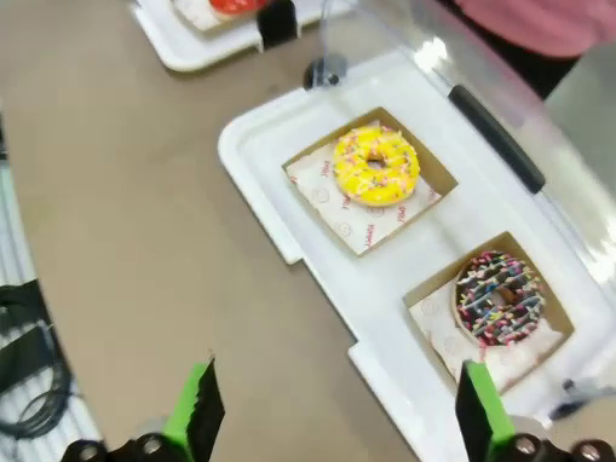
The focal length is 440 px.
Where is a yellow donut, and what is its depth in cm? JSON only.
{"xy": [390, 184], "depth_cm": 44.1}
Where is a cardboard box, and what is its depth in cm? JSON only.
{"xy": [344, 217], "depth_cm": 45.8}
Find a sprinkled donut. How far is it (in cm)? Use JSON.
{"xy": [496, 290], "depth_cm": 40.6}
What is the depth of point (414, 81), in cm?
53.3
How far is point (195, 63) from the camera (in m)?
0.499
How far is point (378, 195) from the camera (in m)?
0.440
